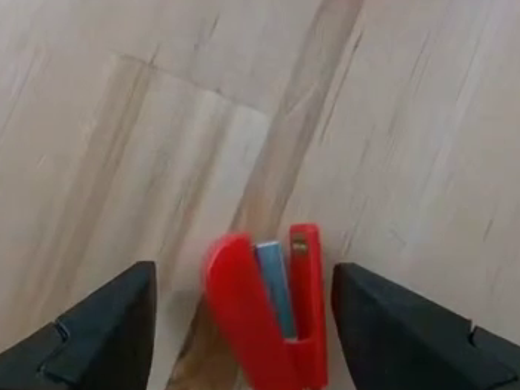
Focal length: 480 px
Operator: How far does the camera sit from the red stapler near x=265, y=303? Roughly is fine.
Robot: 0.10 m or so.
